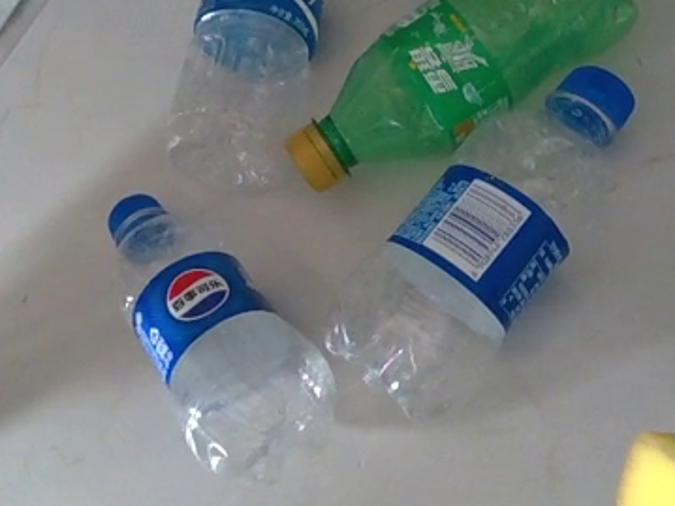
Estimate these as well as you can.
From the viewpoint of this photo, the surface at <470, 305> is 274 mm away.
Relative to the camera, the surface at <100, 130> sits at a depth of 435 mm.
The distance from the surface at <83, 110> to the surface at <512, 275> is 296 mm.
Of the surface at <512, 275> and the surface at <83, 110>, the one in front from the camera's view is the surface at <512, 275>.
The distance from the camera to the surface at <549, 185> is 292 mm.
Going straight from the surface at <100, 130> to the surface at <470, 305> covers 267 mm.
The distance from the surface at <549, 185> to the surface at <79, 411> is 246 mm.
